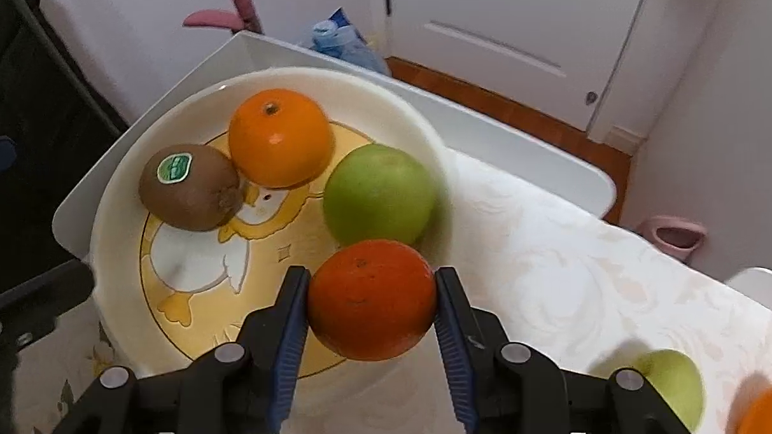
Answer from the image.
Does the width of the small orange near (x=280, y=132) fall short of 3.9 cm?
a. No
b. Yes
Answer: a
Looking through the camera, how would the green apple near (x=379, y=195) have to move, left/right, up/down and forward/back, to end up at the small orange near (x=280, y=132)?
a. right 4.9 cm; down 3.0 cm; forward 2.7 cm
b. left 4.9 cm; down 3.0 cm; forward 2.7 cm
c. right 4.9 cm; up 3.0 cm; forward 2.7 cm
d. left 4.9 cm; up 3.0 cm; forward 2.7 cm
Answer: d
